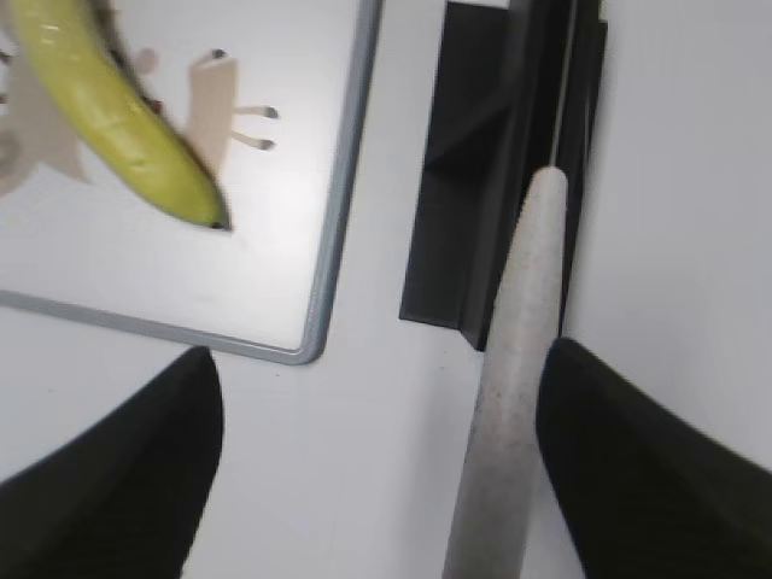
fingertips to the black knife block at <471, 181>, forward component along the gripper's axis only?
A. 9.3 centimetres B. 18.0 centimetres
B.
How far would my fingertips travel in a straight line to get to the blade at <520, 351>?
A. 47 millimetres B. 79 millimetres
A.
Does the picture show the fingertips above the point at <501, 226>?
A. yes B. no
B.
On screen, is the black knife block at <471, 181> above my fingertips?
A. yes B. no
A.
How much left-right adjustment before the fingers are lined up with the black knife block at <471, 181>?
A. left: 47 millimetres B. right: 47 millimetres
B.
